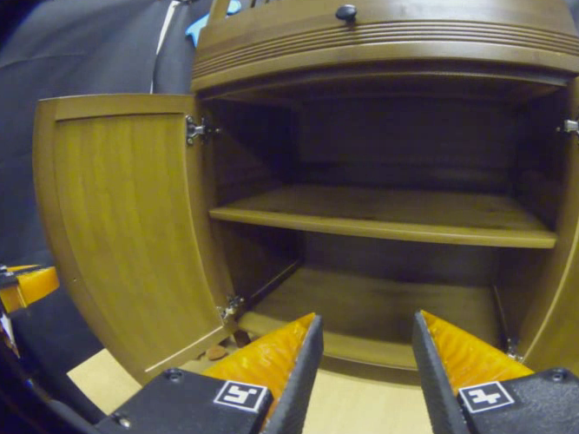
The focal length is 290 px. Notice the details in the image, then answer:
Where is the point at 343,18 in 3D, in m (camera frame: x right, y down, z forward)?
(0.041, -0.257, 0.238)

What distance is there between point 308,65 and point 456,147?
37.0cm

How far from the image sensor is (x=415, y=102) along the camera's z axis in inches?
19.04

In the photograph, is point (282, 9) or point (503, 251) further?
point (503, 251)

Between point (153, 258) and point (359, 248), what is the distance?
50.6 centimetres

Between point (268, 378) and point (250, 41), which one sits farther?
point (250, 41)

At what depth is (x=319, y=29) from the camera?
26.9 cm

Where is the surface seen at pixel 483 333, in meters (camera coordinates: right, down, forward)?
(0.360, 0.272, 0.401)

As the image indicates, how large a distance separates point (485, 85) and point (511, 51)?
0.093m

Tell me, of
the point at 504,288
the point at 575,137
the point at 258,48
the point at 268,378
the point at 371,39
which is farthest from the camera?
the point at 504,288

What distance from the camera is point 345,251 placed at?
2.373 feet

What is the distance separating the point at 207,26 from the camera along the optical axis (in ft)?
1.147

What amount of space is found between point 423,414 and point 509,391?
477 millimetres

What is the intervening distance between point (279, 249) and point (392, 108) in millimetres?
452

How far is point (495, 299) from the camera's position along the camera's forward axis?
0.487m

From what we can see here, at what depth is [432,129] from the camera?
19.09 inches

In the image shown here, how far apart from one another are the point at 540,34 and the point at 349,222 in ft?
1.170

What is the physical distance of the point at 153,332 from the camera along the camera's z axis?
1.221 feet

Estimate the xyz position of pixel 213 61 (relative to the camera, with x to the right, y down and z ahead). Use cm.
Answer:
(-13.5, -26.0, 35.3)

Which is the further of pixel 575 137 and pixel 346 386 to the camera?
pixel 346 386

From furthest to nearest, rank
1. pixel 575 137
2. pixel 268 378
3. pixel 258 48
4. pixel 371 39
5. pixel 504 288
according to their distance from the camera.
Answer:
1. pixel 504 288
2. pixel 258 48
3. pixel 371 39
4. pixel 575 137
5. pixel 268 378

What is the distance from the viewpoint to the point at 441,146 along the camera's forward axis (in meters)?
0.486

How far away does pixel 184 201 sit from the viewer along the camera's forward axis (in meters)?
0.411
